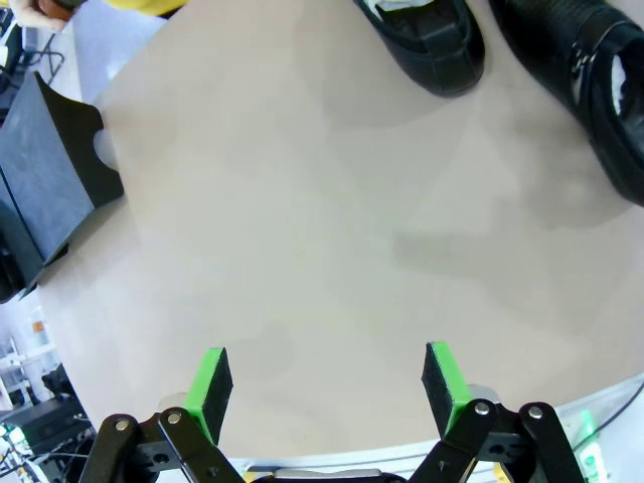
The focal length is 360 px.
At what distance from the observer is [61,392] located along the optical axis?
2294mm

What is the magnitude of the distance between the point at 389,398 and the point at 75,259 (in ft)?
1.851

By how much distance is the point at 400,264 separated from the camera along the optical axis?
328 mm

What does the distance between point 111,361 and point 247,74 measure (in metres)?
0.528

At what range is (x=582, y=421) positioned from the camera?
1.235 feet

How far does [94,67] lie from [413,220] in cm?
236.2

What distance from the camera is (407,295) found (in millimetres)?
330

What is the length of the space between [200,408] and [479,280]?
0.268 meters

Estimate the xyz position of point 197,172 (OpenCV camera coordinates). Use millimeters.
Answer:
(-145, -89, 403)

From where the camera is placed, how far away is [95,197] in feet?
1.360

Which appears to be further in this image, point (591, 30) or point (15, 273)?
point (15, 273)

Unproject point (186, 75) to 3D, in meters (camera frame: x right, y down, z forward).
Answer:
(-0.165, -0.211, 0.390)

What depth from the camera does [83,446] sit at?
222.7 cm

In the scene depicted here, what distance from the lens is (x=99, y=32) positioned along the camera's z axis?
5.593 feet

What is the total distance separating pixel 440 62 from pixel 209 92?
0.272 m

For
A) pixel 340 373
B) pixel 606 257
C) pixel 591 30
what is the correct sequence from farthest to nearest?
pixel 340 373
pixel 606 257
pixel 591 30

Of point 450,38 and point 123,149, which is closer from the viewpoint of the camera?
point 450,38

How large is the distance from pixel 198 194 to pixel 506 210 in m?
0.328

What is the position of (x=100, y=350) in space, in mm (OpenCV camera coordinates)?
(-407, 186, 567)

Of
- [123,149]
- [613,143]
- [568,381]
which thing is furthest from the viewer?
[123,149]

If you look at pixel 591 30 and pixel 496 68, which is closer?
pixel 591 30

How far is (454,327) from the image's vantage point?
1.038 feet

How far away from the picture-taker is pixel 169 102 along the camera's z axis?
40.6 cm
